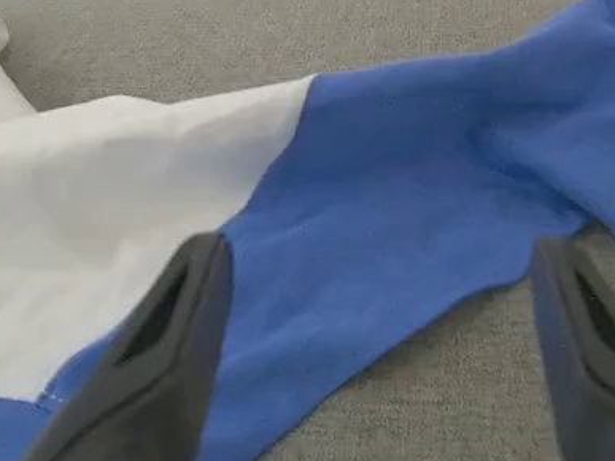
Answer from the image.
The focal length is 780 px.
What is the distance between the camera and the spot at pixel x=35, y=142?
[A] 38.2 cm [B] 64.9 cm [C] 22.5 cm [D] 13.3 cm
C
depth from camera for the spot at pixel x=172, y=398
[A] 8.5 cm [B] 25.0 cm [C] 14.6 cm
A
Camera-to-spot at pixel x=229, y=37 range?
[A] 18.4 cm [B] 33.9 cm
B
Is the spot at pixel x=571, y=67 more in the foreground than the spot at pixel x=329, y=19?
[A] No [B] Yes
B
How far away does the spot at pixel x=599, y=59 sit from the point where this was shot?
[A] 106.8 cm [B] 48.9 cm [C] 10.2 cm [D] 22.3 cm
D
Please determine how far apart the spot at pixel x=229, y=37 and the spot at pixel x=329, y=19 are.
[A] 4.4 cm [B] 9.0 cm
A
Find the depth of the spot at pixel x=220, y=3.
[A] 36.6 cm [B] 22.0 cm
A
